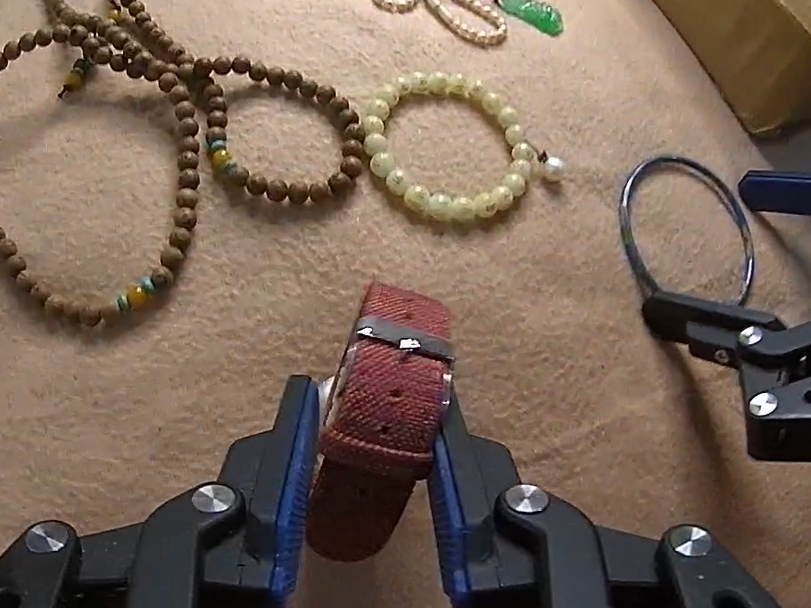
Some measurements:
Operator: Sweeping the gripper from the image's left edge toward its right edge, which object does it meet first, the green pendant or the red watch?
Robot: the red watch
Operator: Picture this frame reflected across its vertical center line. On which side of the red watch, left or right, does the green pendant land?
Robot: left
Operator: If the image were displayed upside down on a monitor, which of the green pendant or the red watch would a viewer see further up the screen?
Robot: the red watch
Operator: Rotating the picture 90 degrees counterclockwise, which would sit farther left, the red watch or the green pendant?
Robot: the green pendant
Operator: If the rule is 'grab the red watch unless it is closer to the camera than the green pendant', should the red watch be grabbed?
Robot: no
